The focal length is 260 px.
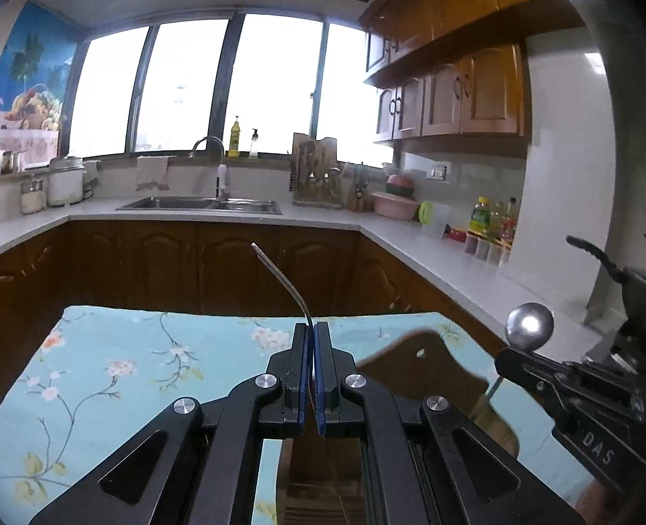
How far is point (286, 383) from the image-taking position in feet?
0.267

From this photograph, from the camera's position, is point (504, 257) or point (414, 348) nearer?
point (414, 348)

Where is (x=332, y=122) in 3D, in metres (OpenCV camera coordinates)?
(0.073, -0.978, 1.668)

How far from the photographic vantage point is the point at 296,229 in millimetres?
1117

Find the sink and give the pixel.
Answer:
(201, 204)

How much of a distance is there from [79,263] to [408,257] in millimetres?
1448

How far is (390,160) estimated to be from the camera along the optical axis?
183.9cm

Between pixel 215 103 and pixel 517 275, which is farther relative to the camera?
pixel 215 103

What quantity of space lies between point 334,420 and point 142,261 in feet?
4.012

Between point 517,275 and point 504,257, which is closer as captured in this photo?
point 517,275

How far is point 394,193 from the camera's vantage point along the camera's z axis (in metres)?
1.520

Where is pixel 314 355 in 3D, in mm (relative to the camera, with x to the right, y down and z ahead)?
(-3, 37, 102)

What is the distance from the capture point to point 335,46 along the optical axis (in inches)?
57.97

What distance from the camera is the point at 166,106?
1.343 meters

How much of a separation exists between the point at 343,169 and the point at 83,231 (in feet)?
4.688

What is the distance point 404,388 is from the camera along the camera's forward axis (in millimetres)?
142

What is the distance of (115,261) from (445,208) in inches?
60.49

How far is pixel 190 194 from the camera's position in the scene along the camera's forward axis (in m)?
1.435
